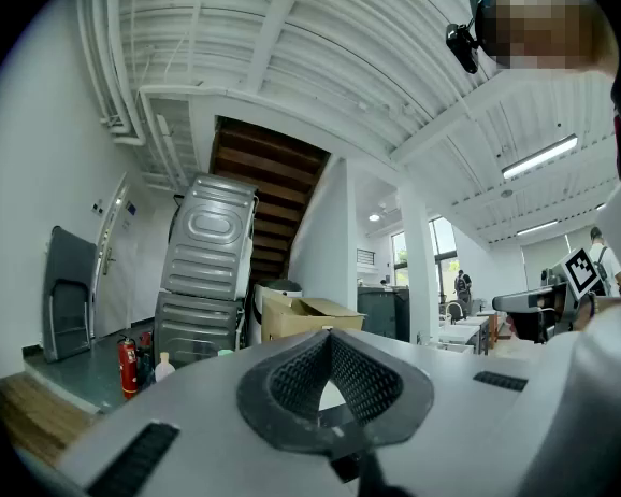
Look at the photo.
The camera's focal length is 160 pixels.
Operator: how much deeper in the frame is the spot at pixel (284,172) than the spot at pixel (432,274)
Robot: 0.33 meters.
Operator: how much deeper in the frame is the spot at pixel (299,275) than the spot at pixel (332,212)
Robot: 0.65 meters.
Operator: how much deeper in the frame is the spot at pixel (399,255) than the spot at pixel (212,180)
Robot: 4.90 meters.
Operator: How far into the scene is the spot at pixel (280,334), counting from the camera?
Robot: 0.78 meters.
